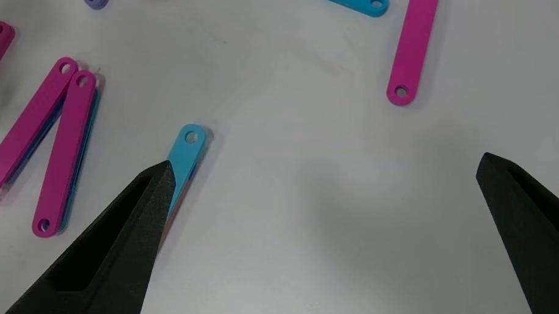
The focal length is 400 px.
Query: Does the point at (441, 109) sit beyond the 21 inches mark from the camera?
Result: no
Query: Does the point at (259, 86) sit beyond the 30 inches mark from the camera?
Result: no
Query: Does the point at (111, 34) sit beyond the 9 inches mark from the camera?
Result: yes
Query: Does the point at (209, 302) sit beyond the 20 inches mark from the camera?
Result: no
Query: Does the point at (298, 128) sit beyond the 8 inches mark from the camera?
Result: yes
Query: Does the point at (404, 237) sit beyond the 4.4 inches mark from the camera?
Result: yes
